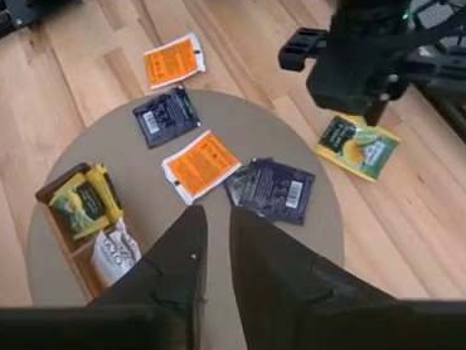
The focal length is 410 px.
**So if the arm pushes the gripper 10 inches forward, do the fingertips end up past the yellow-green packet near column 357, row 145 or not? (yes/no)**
No.

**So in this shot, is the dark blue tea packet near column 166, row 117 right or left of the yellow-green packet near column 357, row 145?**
Left.

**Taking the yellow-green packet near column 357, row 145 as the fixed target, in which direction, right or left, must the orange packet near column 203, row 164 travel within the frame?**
Right.

